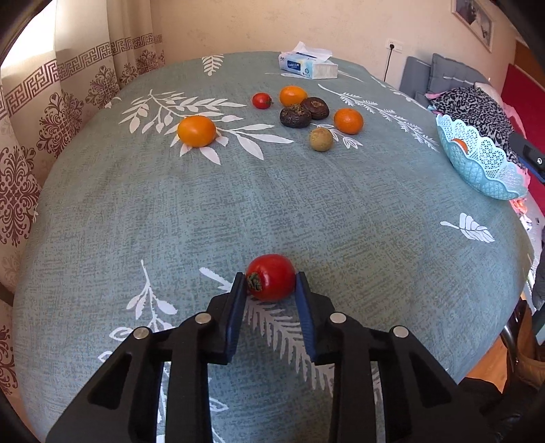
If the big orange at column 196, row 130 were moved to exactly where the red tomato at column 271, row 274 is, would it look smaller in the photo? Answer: No
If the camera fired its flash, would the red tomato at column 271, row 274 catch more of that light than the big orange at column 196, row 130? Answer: Yes
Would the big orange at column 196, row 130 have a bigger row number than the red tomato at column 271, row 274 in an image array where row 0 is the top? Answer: No
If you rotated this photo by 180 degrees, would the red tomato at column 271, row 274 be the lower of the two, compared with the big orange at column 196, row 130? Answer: No
